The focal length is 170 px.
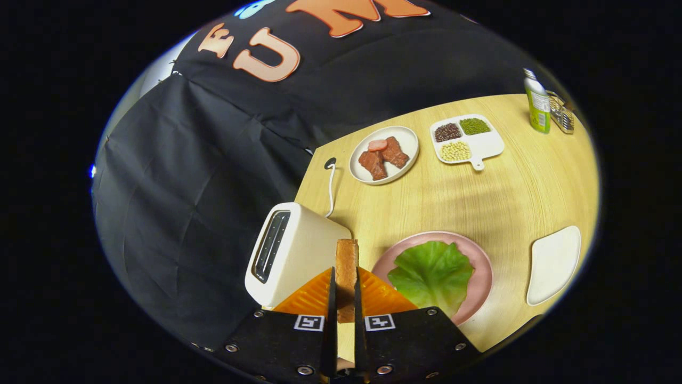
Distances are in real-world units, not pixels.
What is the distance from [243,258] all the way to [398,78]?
114.7cm

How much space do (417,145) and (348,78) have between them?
0.453m

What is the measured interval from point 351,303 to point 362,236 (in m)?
0.270

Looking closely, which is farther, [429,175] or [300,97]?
[300,97]

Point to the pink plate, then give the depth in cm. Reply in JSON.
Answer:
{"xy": [482, 272], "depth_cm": 17.0}

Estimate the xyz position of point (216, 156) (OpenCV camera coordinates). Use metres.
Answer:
(-0.682, -0.255, 0.705)

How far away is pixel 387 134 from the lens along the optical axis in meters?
0.492

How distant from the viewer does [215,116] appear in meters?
0.680

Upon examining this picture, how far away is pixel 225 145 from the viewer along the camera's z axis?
0.752 metres

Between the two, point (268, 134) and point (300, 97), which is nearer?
point (300, 97)

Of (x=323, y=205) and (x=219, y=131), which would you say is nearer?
(x=323, y=205)

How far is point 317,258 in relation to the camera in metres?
0.282

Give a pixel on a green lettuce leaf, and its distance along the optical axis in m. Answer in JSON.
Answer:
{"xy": [431, 273], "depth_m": 0.217}

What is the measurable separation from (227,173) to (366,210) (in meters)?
0.776

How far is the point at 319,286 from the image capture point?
0.109 meters

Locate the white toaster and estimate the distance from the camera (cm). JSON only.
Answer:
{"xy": [299, 250], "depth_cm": 25.5}

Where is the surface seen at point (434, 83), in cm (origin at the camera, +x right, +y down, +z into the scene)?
(30.7, -46.2, 42.0)

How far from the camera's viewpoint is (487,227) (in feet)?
0.713

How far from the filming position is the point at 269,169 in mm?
949

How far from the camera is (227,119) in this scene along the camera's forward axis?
729 mm

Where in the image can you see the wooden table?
[505, 197]

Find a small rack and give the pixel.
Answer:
[562, 114]

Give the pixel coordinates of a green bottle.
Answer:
(538,103)
